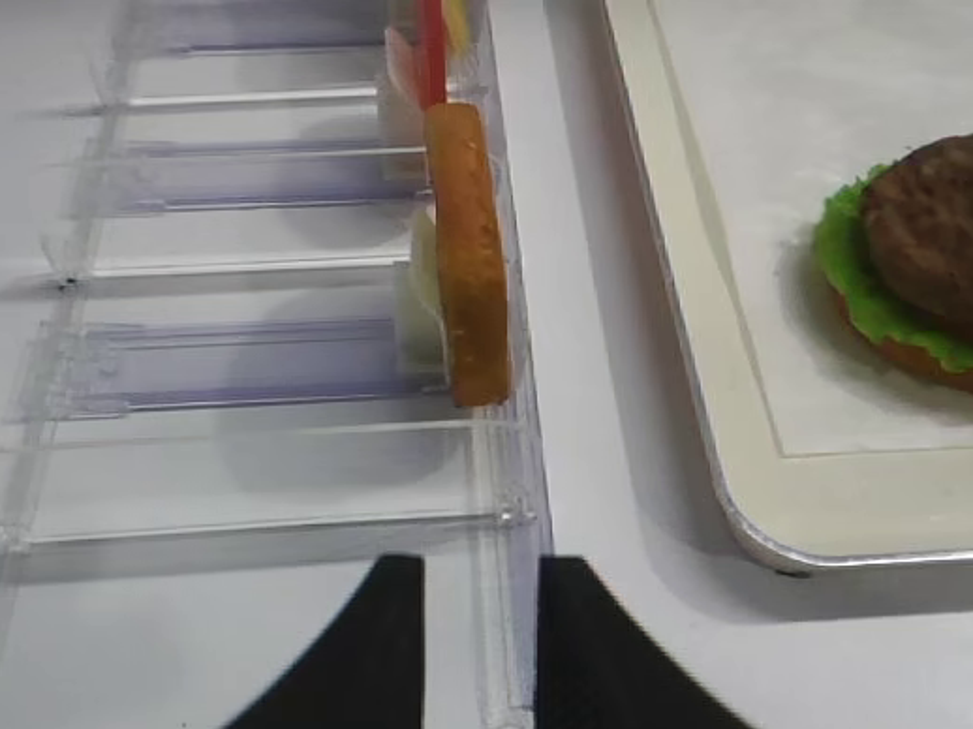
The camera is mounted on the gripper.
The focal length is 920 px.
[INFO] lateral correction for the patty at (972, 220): Right
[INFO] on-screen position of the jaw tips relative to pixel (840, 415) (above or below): Below
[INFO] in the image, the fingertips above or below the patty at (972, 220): Below
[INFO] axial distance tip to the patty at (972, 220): 21.7 cm
